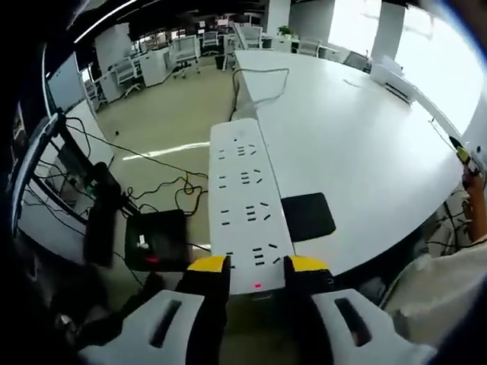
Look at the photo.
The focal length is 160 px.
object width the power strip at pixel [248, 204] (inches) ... 3
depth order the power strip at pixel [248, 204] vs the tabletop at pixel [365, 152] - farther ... tabletop
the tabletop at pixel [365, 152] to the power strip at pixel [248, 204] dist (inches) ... 9
